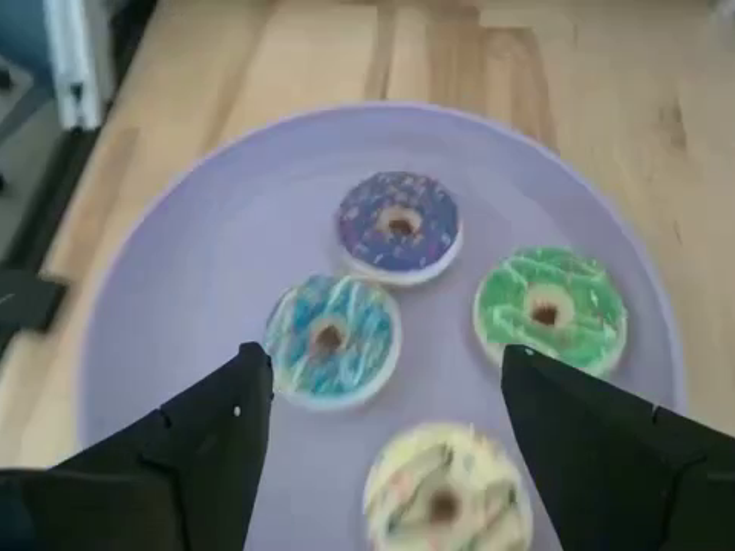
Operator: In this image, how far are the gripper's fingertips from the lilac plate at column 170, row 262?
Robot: 111 mm
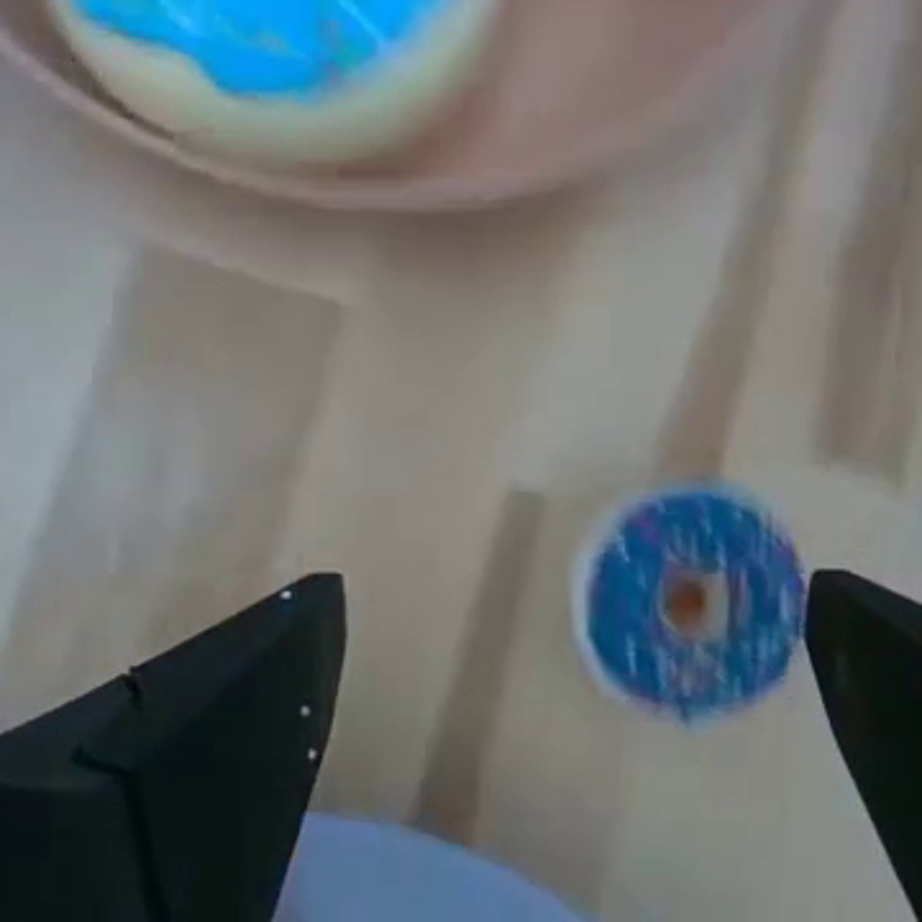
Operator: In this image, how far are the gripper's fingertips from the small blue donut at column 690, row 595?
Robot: 67 mm
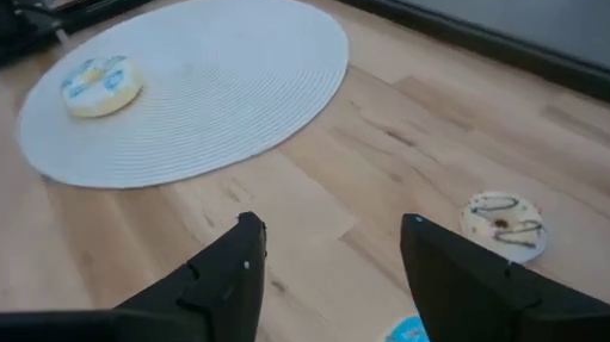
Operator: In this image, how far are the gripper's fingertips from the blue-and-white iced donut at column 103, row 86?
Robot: 357 mm
